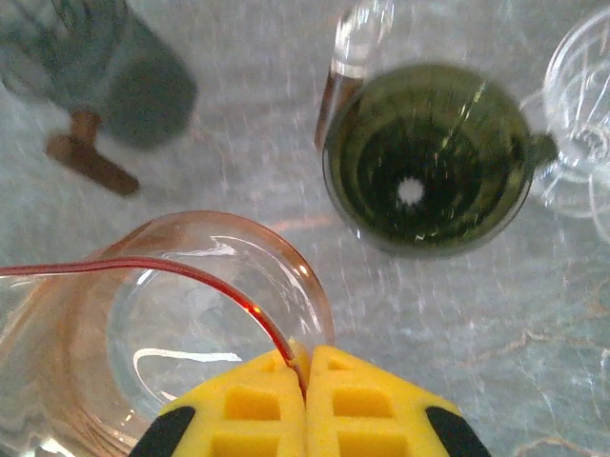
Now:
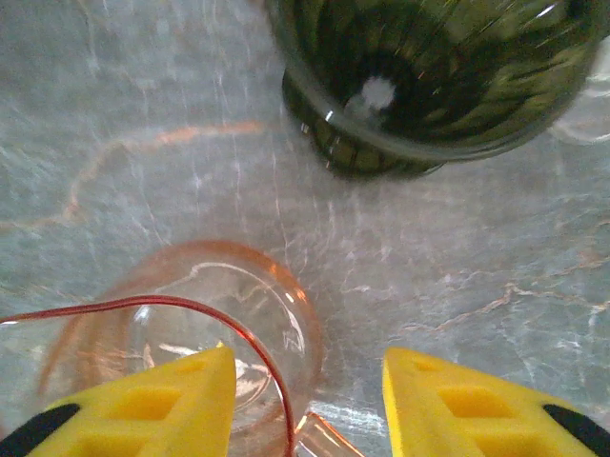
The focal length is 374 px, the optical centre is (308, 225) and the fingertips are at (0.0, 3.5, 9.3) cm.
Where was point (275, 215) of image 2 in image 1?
[342, 280]
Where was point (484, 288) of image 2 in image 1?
[503, 333]
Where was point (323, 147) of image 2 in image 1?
[370, 232]
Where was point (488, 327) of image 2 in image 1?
[508, 364]
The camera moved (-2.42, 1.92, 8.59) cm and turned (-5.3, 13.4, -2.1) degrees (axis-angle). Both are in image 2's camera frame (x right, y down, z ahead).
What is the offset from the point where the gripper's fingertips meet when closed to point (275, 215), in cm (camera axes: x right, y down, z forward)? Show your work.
In image 1: (342, 280)
Lens distortion: small
Corrected for the turn = (342, 280) rotated by (5.3, -13.4, 2.1) degrees = (253, 245)
Shift in y = 245 - 215 = 30 px
Pixels from centre = 245 - 225 = 20 px
Depth = (focal length * move down - pixels from centre * move ahead) / shift = (374 * 1.92 - 20 * 8.59) / 30 = (718.08 - 171.8) / 30 = 546.28 / 30 = 18.2 cm
Right of the camera = (x - centre x) * depth / focal length = (275 - 308) * 18.2 / 374 = -1.6 cm
Down from the camera = (y - centre y) * depth / focal length = (215 - 225) * 18.2 / 374 = -0.5 cm
Offset = (right, down, depth) - fingertips = (-1.6, -0.5, 18.2) - (0.0, 3.5, 9.3) = (-1.6, -4.0, 8.9) cm
Between the fingers? no
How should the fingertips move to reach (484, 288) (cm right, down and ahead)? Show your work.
In image 1: (503, 333)
Lens distortion: small
Corrected for the turn = (503, 333) rotated by (5.3, -13.4, 2.1) degrees = (396, 294)
Shift in x = 396 - 484 = -88 px
Pixels from centre = 396 - 308 = 88 px
Depth = (focal length * move right - pixels from centre * move ahead) / shift = (374 * (-2.42) - 88 * 8.59) / (-88) = (-905.08 - 755.92) / (-88) = -1661 / (-88) = 18.9 cm
Right of the camera = (x - centre x) * depth / focal length = (484 - 308) * 18.9 / 374 = 8.9 cm
Down from the camera = (y - centre y) * depth / focal length = (288 - 225) * 18.9 / 374 = 3.2 cm
Offset = (right, down, depth) - fingertips = (8.9, 3.2, 18.9) - (0.0, 3.5, 9.3) = (8.9, -0.3, 9.6) cm
Between the fingers? no
